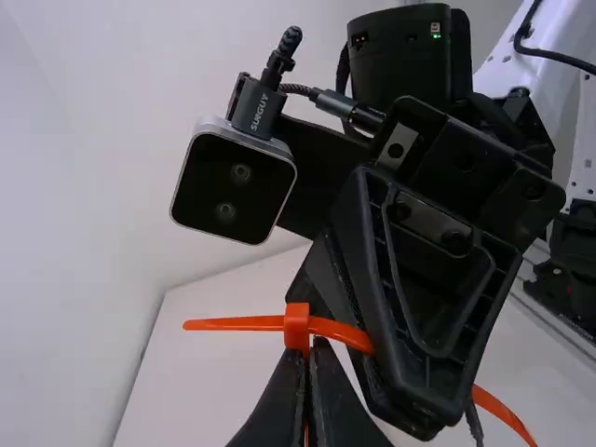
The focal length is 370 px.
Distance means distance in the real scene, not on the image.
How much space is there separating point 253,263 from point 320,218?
815 millimetres

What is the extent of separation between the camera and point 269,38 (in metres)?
0.780

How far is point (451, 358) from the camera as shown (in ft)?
0.265

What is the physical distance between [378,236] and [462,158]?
53 millimetres

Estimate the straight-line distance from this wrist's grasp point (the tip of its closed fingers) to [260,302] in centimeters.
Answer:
70.9

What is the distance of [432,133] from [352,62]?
0.314 ft

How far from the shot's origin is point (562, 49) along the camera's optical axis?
0.836 ft

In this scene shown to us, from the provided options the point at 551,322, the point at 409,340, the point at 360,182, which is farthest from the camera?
the point at 551,322

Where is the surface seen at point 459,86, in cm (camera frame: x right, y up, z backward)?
(8.9, 8.1, -20.8)

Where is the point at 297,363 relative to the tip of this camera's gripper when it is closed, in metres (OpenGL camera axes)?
(-0.002, 0.005, 0.017)

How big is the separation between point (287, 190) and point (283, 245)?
82.9 centimetres

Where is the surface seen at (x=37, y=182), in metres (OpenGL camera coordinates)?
(-0.464, 0.078, -0.622)

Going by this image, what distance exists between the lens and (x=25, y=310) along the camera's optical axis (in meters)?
0.503

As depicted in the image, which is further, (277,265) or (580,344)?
(277,265)

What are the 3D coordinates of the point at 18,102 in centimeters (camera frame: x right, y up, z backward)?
(-51.6, 22.3, -64.5)

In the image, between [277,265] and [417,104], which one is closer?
[417,104]

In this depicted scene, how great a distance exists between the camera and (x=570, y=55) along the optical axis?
0.259m

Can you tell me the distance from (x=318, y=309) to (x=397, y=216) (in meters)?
0.057

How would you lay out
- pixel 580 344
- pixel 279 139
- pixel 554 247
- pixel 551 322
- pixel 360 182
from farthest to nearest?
1. pixel 551 322
2. pixel 580 344
3. pixel 554 247
4. pixel 279 139
5. pixel 360 182

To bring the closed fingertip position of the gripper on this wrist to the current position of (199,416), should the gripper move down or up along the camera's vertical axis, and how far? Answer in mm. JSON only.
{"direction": "down", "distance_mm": 255}

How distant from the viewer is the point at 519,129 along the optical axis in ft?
0.717

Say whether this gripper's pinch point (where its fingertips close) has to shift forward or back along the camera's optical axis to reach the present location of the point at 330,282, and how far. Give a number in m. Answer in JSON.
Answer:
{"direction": "forward", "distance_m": 0.023}

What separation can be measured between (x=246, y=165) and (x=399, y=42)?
0.114 m

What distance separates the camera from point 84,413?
540 mm

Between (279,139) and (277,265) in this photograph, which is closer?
(279,139)

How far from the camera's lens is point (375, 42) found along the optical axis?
19.3 centimetres

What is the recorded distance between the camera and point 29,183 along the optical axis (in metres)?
0.601
